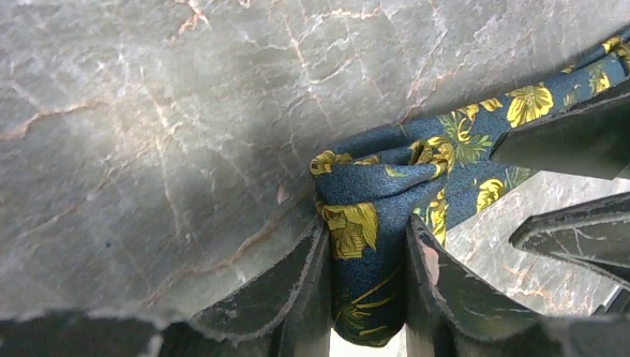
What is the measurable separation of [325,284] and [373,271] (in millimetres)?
16

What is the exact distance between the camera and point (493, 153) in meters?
0.17

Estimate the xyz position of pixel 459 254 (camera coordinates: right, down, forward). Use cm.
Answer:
(7.0, 3.7, 21.9)

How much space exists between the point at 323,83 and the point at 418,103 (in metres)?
0.05

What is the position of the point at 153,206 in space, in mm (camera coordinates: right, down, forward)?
(-41, 7, 125)

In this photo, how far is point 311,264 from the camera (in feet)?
0.33

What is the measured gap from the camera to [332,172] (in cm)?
12.5

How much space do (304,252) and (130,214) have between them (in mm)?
46

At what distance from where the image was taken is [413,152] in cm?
15.2

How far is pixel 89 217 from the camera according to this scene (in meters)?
0.12

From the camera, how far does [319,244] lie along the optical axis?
11.4cm

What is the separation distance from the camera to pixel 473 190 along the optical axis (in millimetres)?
181

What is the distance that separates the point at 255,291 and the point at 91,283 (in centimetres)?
5.2

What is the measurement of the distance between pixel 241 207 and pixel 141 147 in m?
0.03

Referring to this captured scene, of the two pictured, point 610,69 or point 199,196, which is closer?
point 199,196

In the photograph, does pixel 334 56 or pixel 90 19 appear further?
pixel 334 56

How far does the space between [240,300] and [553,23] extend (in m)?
0.24

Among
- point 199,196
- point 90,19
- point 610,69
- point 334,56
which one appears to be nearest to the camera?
point 90,19

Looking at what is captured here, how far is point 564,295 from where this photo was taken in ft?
1.04

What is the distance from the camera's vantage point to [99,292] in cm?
12.0

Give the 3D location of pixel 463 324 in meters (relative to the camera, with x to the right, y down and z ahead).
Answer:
(0.021, 0.021, 0.064)

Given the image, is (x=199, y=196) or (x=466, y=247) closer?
(x=199, y=196)

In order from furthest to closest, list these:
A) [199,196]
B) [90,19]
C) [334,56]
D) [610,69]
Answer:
[610,69], [334,56], [199,196], [90,19]
